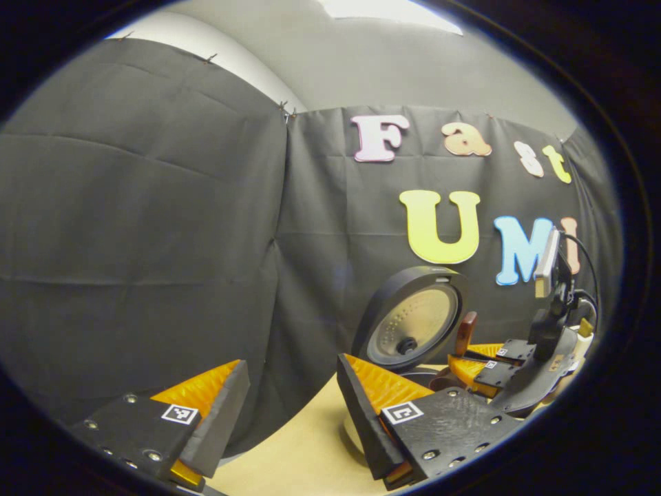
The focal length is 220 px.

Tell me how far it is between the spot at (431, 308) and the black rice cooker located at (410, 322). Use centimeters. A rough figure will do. About 5 cm
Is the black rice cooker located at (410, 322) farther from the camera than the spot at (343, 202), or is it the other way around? The spot at (343, 202)
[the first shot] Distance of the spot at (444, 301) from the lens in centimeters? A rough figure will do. About 40 cm
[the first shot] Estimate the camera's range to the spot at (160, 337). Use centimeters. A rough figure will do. About 44 cm
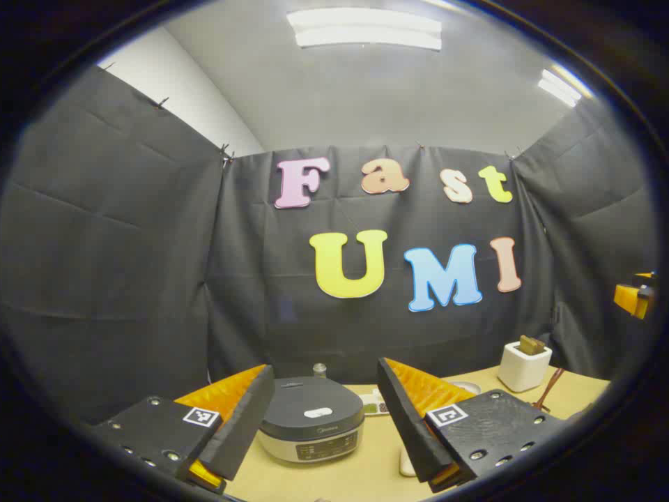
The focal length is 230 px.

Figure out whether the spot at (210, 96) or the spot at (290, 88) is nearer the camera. The spot at (210, 96)
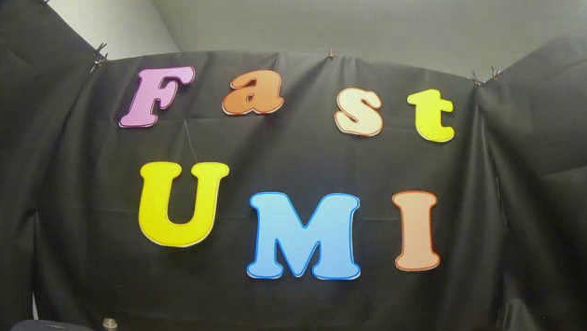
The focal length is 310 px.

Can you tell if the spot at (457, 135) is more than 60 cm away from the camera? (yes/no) Yes
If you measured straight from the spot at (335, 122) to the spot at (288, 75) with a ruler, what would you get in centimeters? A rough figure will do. About 32 cm
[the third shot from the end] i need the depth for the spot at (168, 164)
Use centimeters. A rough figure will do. About 48 cm
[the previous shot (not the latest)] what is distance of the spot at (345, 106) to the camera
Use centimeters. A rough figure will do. About 207 cm
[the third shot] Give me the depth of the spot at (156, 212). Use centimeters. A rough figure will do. About 96 cm
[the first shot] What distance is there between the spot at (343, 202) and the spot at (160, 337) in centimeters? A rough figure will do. About 90 cm
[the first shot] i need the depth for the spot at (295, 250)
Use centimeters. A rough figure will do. About 94 cm
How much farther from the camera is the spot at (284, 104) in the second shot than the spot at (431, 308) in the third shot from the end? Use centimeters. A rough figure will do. 168 cm
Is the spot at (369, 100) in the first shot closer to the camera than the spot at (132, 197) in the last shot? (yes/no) No
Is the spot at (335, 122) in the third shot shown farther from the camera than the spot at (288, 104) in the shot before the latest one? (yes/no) No
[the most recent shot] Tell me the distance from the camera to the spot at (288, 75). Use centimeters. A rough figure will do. About 120 cm
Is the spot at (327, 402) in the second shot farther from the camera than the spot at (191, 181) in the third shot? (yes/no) No
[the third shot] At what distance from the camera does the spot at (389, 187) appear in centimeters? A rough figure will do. About 98 cm
